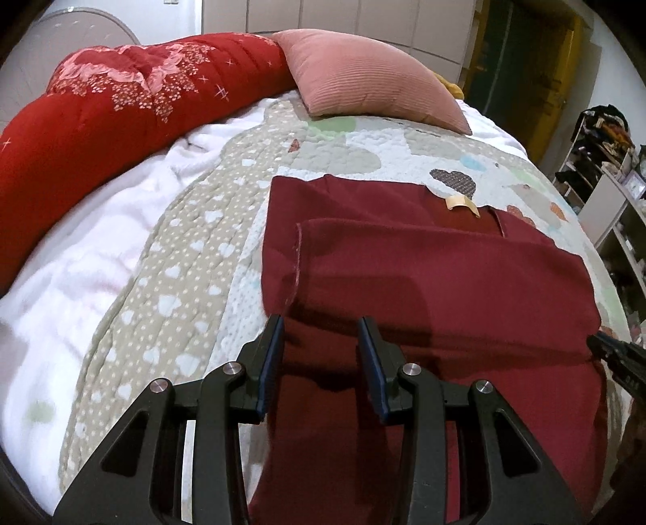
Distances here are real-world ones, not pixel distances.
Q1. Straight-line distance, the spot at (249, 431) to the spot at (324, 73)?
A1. approx 461 mm

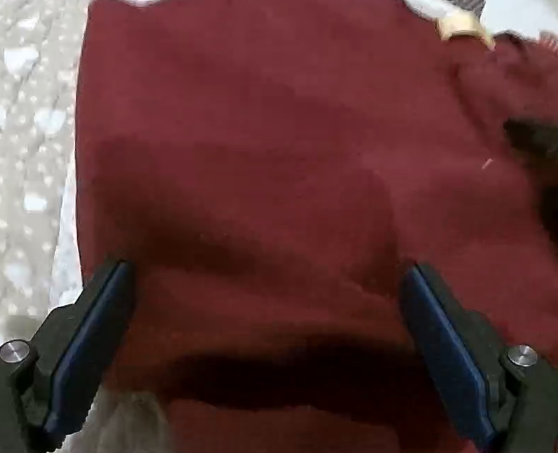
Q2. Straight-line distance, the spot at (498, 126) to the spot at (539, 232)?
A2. approx 60 mm

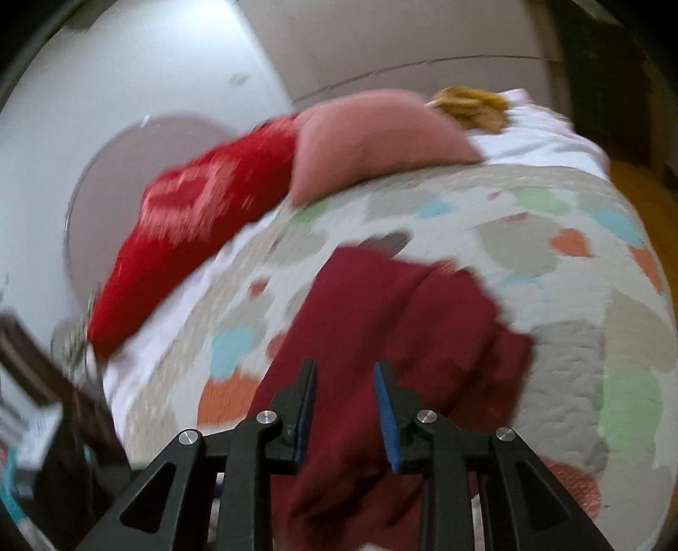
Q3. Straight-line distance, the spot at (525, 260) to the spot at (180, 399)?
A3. approx 500 mm

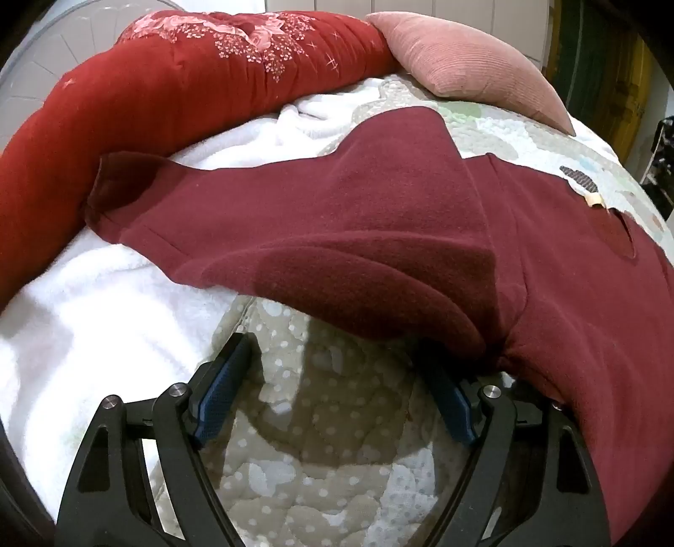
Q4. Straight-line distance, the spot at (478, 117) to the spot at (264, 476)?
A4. approx 422 mm

